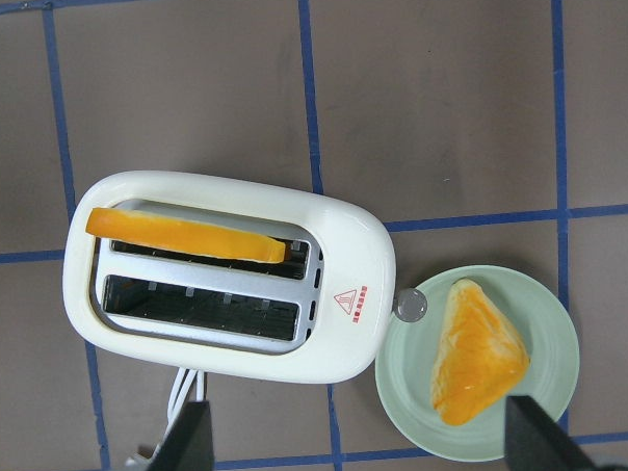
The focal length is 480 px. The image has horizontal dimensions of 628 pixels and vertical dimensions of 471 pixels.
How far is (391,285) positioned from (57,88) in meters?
0.376

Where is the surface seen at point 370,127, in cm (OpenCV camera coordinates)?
(5.5, -10.4, 46.6)

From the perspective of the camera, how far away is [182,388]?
493mm

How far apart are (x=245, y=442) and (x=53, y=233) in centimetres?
29.0

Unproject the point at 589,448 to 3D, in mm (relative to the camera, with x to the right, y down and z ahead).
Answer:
(288, 224, 502)

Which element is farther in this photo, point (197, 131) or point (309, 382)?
point (197, 131)

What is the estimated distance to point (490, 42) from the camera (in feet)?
1.489

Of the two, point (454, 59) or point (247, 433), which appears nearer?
point (454, 59)

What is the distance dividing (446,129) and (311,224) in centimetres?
21.9

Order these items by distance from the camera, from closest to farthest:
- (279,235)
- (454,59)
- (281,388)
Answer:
(279,235)
(454,59)
(281,388)

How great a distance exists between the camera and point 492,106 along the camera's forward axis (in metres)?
0.461

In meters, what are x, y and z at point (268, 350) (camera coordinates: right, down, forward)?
(-0.030, 0.077, 0.325)

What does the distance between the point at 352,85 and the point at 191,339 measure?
0.916ft

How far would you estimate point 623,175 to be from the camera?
466 mm

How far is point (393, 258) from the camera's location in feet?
1.055

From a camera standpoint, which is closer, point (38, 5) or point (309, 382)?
point (309, 382)

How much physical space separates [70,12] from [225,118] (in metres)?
0.175

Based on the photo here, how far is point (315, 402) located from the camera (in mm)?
501

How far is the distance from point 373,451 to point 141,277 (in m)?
0.323

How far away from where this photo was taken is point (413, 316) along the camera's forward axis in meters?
0.339

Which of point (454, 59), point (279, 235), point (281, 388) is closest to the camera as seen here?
point (279, 235)

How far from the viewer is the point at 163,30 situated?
1.505 ft

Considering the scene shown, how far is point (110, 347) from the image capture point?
0.323m
